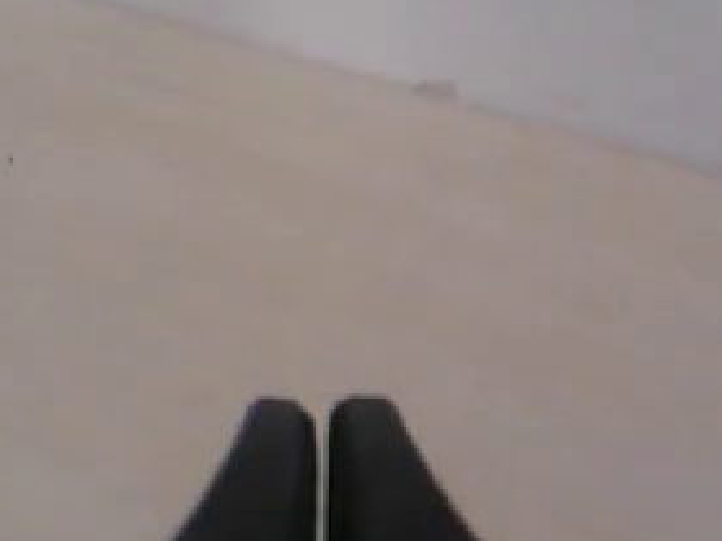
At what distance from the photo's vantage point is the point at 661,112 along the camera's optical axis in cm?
54.7

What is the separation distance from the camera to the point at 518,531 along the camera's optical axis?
389mm

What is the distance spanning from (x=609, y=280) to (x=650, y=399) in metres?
0.065

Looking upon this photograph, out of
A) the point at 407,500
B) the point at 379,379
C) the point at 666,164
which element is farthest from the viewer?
the point at 666,164

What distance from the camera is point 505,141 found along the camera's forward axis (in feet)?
1.865

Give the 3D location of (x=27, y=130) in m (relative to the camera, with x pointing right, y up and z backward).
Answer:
(-0.146, 0.061, -0.552)

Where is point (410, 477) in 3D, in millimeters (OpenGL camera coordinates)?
(4, -16, -101)

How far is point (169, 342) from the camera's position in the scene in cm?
44.7

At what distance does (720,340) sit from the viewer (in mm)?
466

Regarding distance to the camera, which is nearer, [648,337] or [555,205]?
[648,337]

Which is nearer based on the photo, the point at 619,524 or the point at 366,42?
the point at 619,524

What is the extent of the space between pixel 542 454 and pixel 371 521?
328mm

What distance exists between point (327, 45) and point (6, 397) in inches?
10.14

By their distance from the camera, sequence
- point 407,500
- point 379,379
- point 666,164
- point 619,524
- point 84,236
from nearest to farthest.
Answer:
point 407,500
point 619,524
point 379,379
point 84,236
point 666,164

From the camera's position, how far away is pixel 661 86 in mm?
540

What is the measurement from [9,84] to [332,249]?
0.633 ft

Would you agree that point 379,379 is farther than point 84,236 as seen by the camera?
No

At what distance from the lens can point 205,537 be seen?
0.092m

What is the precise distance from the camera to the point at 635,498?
40.2 centimetres

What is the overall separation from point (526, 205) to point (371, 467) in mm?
431

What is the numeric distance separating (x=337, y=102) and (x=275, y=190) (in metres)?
0.080

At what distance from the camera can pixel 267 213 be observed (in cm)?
51.3

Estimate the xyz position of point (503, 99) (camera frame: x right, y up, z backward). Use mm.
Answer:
(65, 78, -579)
